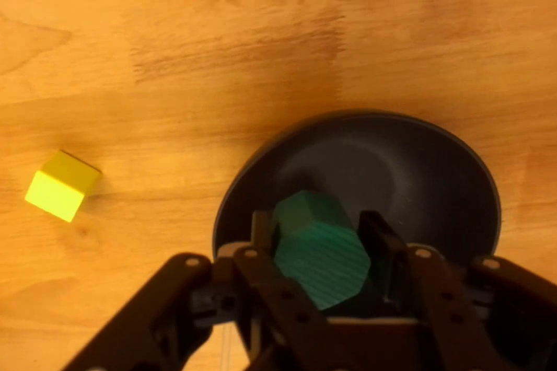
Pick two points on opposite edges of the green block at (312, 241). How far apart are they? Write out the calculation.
Physical size: about 4.9 cm
Edges: (288, 197), (344, 300)
Size in the image = sqrt((344 - 288)^2 + (300 - 197)^2) = 117 px
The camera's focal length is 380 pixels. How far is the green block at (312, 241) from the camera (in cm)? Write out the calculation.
Depth = focal length * physical size / size in the image = 380 * 4.9 / 117 = 15.9 cm
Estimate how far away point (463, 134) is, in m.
0.264
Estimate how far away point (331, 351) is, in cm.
7.5
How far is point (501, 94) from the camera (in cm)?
25.0
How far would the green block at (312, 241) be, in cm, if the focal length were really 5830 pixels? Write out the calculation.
Depth = focal length * physical size / size in the image = 5830 * 4.9 / 117 = 244.2 cm
